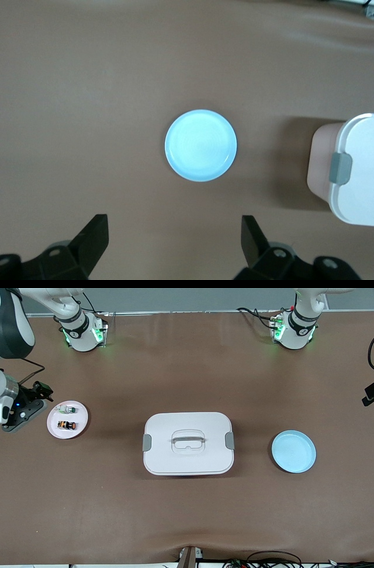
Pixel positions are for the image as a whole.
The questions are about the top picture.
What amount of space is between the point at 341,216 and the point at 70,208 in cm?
65.4

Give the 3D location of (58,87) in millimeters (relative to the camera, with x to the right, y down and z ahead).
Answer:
(-333, -140, 573)

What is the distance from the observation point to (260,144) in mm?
611

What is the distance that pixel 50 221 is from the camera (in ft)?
1.978

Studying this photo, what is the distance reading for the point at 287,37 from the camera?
589mm

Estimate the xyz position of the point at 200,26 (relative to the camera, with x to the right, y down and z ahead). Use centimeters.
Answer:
(3.0, -29.7, 57.6)

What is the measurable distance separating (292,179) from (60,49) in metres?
0.699

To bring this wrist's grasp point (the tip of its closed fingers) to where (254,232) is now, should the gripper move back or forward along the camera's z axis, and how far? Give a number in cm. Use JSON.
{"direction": "back", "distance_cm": 3.9}

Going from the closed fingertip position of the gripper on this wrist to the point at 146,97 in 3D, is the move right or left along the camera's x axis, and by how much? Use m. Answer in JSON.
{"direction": "left", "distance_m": 0.100}

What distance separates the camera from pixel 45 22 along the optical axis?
55.8cm

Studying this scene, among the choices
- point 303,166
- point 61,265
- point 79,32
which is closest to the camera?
point 61,265

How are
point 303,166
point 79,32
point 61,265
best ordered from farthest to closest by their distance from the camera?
point 303,166
point 79,32
point 61,265

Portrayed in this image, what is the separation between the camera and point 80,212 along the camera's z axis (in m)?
0.604

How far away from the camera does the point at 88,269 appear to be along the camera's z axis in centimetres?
12.3

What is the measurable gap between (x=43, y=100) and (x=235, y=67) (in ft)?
1.641

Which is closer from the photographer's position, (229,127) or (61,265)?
(61,265)

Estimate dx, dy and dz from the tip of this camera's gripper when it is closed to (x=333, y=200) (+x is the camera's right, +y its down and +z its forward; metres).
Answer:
(0.317, 0.061, 0.313)

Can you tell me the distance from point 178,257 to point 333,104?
1.963ft

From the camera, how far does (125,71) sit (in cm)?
57.7

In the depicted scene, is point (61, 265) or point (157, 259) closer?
point (61, 265)

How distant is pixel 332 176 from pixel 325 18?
16.41 inches

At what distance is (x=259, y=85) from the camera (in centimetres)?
59.7

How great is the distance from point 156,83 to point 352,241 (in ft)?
2.333

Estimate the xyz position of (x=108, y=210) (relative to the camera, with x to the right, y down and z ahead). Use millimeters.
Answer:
(-215, 183, 607)

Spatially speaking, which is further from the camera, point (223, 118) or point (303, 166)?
point (303, 166)

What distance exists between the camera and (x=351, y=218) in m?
0.476

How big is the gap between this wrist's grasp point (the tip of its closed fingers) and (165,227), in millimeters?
489
